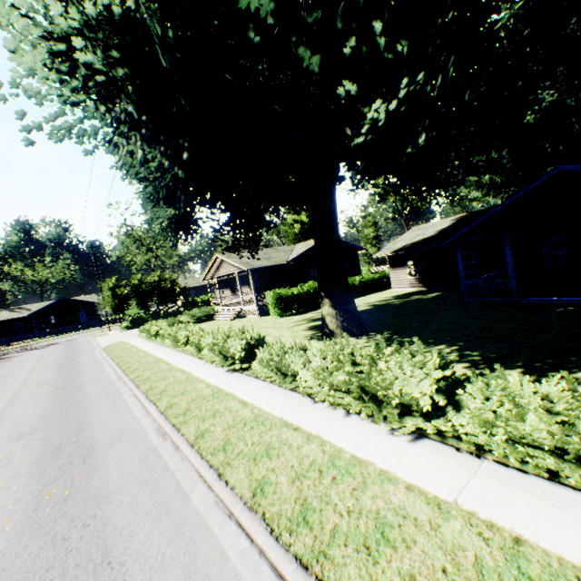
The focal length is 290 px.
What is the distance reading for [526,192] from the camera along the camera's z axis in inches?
527

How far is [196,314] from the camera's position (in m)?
30.8

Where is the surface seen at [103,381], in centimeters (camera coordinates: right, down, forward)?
(-899, 437, 1393)

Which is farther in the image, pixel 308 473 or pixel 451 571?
pixel 308 473

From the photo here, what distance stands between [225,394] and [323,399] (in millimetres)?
3354

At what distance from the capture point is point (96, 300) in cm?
6372

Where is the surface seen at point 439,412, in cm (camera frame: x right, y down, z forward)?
(279, 228, 543)

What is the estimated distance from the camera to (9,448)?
837 centimetres

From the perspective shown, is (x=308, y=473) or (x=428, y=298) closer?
(x=308, y=473)

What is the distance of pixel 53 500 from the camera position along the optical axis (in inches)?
222

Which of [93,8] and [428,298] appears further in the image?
[428,298]

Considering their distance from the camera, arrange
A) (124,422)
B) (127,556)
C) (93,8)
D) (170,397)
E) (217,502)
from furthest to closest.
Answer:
(170,397) → (124,422) → (93,8) → (217,502) → (127,556)

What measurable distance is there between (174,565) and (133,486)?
92.4 inches

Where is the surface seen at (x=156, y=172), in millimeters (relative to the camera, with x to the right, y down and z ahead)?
(-6450, -5662, 13992)

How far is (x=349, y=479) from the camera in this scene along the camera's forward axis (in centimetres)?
463

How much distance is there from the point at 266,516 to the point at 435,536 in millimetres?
2237

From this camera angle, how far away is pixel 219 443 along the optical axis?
21.0 feet

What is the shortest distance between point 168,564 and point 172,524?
0.70 metres

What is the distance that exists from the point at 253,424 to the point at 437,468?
4.01 m

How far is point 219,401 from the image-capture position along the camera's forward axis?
28.5 ft

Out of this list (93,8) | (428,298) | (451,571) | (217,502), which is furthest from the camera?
(428,298)

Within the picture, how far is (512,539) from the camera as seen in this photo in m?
3.28

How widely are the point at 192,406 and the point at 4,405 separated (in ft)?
35.0
